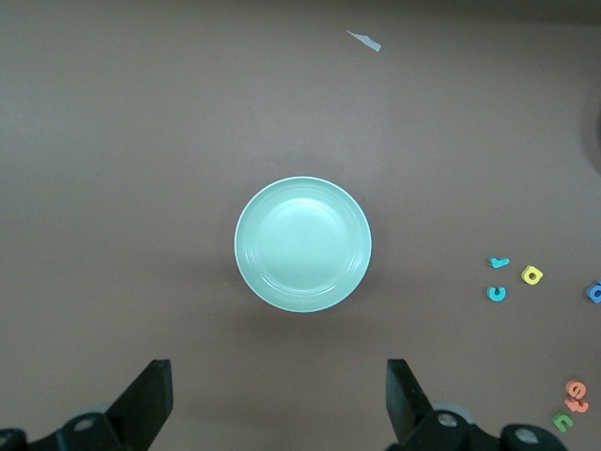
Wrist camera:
To pick up the green plate, how wide is it across? Report lengths in centimetres.
=> The width of the green plate is 19.7 cm.
